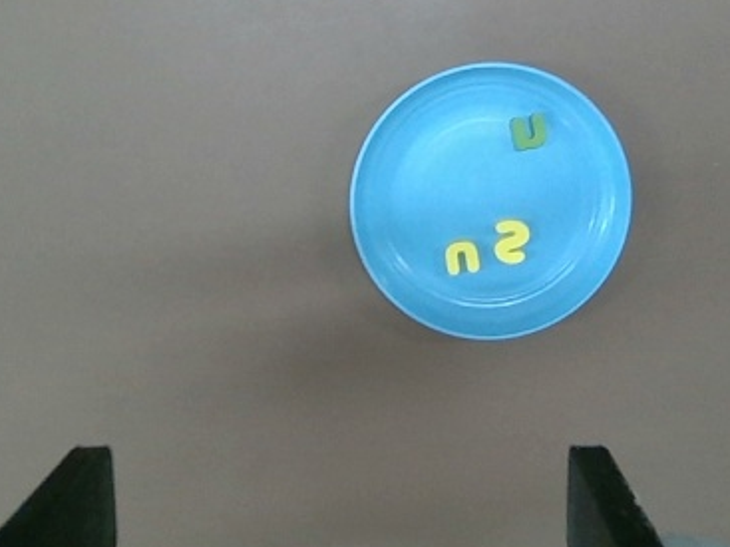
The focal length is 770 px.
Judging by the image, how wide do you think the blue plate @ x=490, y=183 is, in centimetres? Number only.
19.7
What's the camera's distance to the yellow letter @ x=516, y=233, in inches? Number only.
22.0
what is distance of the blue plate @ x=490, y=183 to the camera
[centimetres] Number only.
55.8
